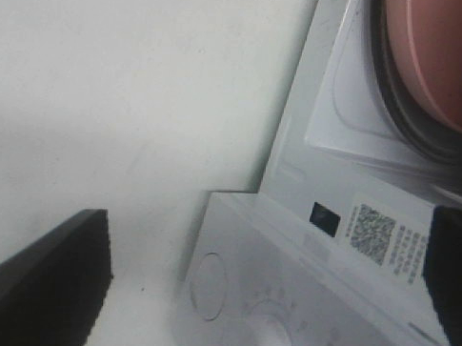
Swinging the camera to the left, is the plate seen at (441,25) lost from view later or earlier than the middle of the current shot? earlier
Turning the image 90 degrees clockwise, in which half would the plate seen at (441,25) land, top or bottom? bottom
